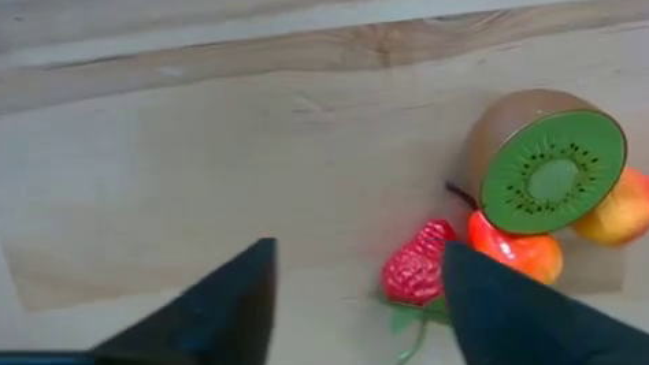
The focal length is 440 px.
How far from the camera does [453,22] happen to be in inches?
6.17

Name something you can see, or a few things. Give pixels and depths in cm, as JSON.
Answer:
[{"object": "strawberry", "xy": [419, 267], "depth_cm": 15.5}, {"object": "orange pear", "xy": [518, 249], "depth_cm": 15.8}]

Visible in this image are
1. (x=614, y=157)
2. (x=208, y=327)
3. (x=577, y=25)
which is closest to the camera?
(x=208, y=327)

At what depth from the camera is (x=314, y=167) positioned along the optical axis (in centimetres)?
16.4

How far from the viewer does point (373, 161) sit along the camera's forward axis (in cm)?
16.6

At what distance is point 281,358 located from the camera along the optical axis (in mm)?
184

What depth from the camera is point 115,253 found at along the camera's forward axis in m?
0.162

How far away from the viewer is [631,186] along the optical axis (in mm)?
157

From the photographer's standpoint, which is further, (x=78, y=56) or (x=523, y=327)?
(x=78, y=56)

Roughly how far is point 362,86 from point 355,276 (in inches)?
2.94

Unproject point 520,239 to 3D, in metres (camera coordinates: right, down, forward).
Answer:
(0.070, 0.020, 0.159)

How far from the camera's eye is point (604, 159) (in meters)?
0.141

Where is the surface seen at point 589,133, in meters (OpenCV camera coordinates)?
(0.080, -0.015, 0.135)

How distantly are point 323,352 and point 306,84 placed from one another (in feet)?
0.362

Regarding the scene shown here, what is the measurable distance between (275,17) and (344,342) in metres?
0.131

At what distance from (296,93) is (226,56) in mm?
27

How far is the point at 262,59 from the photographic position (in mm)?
151
